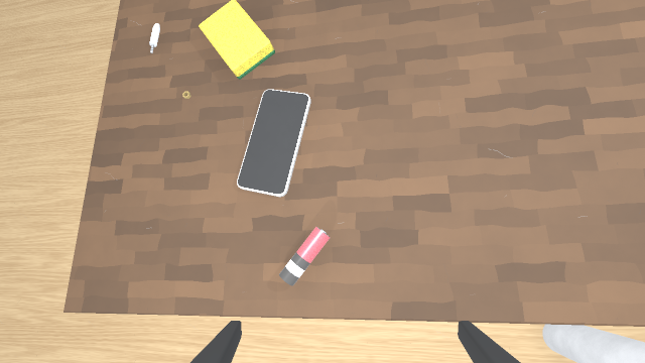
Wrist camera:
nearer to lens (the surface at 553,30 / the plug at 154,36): the surface at 553,30
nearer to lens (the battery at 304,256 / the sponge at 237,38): the battery
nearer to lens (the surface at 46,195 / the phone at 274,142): the phone at 274,142
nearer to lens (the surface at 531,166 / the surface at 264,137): the surface at 531,166
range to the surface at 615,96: 383 millimeters
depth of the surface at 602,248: 347 millimeters
